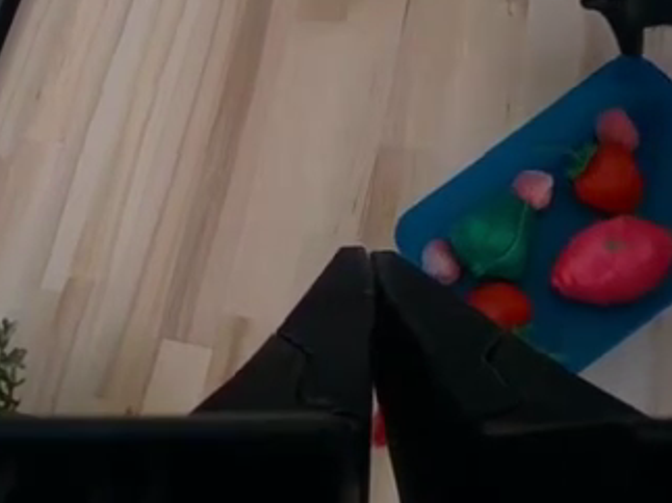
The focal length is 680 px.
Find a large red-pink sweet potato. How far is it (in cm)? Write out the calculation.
Position in the image: (614, 258)
Edges: (572, 239), (658, 286)
Span in pixels = sqrt((658 - 572)^2 + (286 - 239)^2) = 98 px
Physical span ≈ 5.4 cm
Depth = focal length * physical span / span in pixels = 680 * 5.4 / 98 = 37.5 cm
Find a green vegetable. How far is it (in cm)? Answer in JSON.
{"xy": [492, 237], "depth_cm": 40.7}
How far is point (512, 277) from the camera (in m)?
0.414
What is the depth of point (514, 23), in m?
0.504
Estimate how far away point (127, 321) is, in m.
0.504
